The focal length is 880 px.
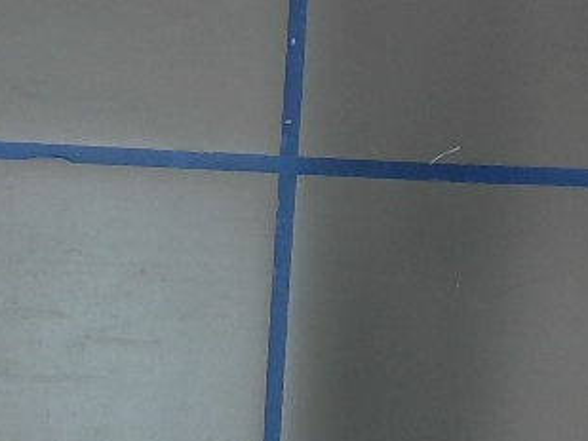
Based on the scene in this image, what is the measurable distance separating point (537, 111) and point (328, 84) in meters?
0.114

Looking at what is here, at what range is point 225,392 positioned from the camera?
1.642ft

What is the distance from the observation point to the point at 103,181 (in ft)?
1.607

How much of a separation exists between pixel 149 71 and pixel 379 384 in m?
0.218

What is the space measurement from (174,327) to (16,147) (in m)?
0.135

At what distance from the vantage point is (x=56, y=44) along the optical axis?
1.585 ft

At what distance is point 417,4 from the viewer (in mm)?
485

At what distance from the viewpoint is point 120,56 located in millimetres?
484

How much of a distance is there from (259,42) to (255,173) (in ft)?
0.233

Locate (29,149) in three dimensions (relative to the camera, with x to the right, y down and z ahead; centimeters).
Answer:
(-14.8, -4.0, 48.8)

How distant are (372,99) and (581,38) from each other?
0.379 feet

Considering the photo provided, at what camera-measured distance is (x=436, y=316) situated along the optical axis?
19.64 inches

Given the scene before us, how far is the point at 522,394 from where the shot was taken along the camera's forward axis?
503 mm

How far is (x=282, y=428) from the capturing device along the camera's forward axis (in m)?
0.503

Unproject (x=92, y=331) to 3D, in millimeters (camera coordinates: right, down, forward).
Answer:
(-116, 64, 496)

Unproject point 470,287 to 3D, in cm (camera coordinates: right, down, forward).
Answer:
(9.9, 3.8, 49.8)

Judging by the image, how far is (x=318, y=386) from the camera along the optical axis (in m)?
0.501

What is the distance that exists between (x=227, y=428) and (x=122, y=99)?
19.6 cm
